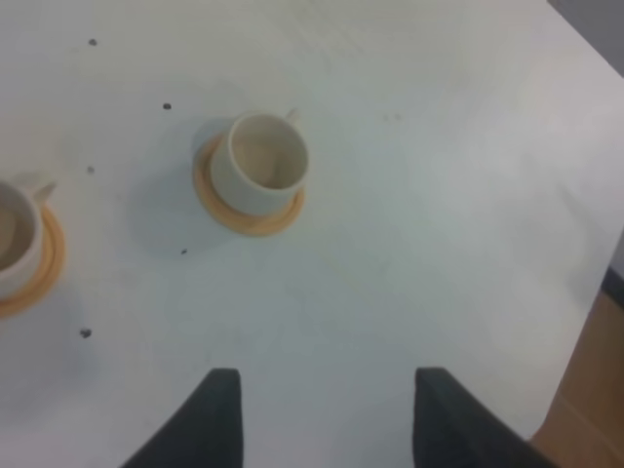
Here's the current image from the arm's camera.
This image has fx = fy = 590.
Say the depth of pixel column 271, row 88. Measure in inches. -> About 17.4 inches
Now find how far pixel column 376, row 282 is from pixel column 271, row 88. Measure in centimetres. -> About 16.3 centimetres
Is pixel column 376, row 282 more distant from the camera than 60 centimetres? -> Nope
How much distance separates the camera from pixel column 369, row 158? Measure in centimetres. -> About 45.7 centimetres
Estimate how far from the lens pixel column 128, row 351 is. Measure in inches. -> About 13.0 inches
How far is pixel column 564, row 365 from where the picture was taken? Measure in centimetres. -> About 48.3 centimetres
